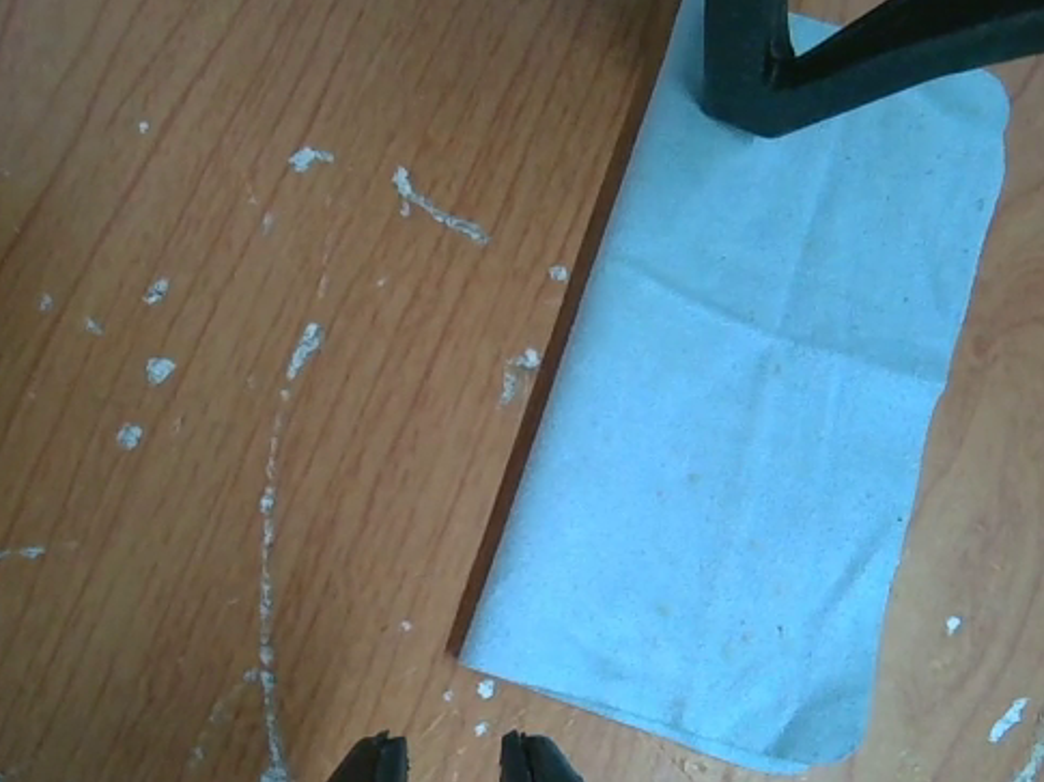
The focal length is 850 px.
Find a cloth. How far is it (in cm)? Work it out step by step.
Pixel: (692, 576)
Opposite edges: (577, 320), (923, 438)
Apparent size = sqrt((923 - 577)^2 + (438 - 320)^2) = 366 px
Real size ≈ 6.7 cm
Distance = focal length * real size / apparent size = 850 * 6.7 / 366 = 15.6 cm
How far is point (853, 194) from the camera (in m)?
0.156
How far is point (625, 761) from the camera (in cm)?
14.3
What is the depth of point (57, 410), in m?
0.141
